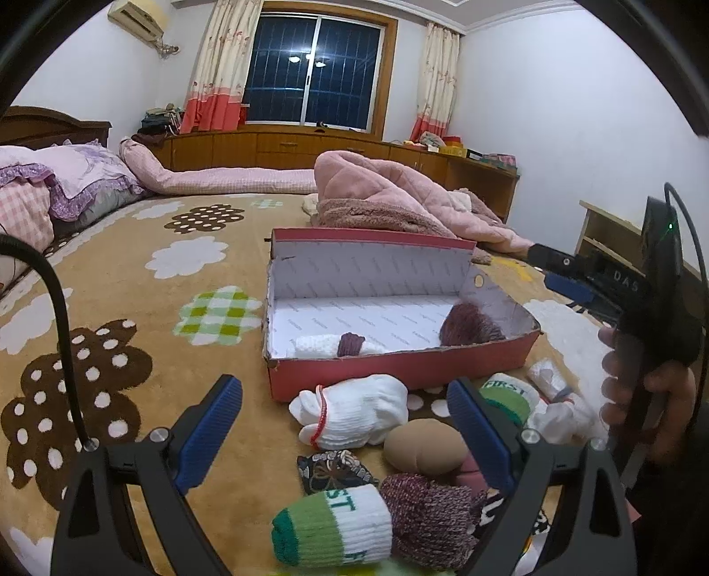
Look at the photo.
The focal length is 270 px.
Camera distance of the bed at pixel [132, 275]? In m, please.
Approximately 0.357 m.
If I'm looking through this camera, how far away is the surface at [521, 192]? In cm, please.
Close to 160.3 cm.
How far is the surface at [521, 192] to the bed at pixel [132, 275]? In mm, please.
Somewhere around 2259 mm.
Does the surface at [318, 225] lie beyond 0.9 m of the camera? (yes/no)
no
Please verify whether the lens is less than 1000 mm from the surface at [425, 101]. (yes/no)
no
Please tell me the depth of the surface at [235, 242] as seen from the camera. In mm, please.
494 mm, roughly.
